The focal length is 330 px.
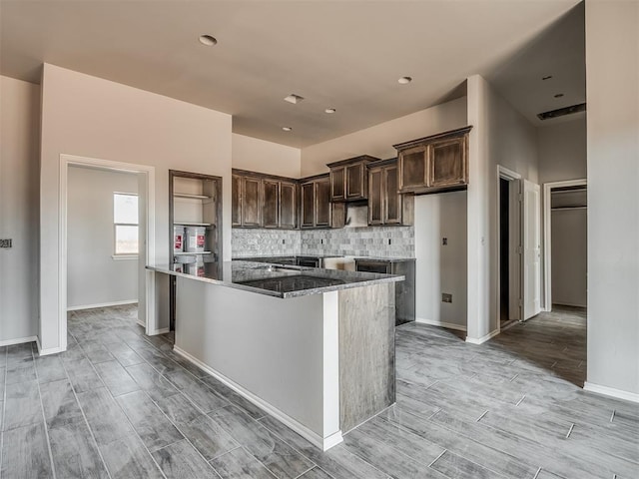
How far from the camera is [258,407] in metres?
2.36

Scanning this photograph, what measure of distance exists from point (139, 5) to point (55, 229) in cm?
247

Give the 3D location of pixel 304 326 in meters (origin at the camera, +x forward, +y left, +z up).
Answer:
(2.03, 0.09, -0.53)

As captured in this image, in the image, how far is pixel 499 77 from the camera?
3.93m

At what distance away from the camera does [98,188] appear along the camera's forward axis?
5.88 m

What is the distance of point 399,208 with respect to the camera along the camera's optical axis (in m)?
4.80

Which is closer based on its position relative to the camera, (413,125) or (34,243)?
(34,243)

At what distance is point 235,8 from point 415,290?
4136 millimetres

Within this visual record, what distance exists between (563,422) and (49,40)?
5281 millimetres

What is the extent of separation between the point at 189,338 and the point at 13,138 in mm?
3190

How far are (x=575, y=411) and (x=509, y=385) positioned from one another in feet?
1.56

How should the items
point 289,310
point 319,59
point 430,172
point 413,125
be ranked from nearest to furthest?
point 289,310 < point 319,59 < point 430,172 < point 413,125

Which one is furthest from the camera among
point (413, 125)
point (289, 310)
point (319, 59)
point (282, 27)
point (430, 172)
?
point (413, 125)

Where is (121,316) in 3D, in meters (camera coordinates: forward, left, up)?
(5.20, 3.10, -1.21)

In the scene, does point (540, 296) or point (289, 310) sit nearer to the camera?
point (289, 310)

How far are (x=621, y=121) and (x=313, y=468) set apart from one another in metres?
3.27

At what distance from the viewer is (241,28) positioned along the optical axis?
2.97m

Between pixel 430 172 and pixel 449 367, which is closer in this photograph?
pixel 449 367

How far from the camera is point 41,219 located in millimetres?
3559

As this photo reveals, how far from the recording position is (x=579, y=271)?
6027mm

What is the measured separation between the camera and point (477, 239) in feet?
12.7

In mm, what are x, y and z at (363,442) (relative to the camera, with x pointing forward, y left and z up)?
(1974, -264, -1206)

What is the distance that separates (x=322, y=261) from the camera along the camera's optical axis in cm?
568
